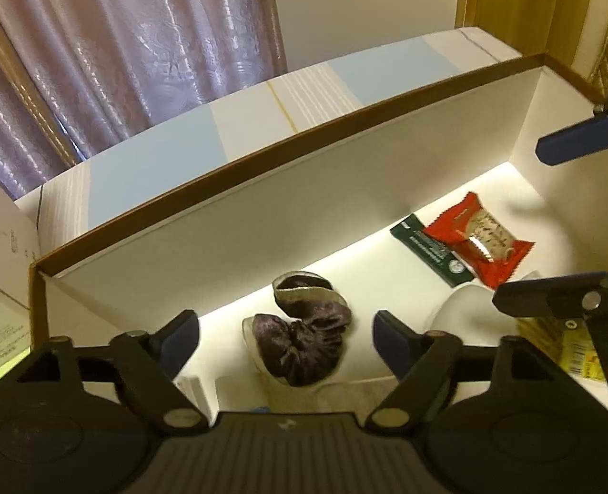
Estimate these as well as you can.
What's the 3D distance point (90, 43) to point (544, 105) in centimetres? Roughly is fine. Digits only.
120
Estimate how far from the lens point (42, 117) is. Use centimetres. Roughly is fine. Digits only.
89
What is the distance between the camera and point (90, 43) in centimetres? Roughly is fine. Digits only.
85
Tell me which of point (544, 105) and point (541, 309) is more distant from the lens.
point (544, 105)
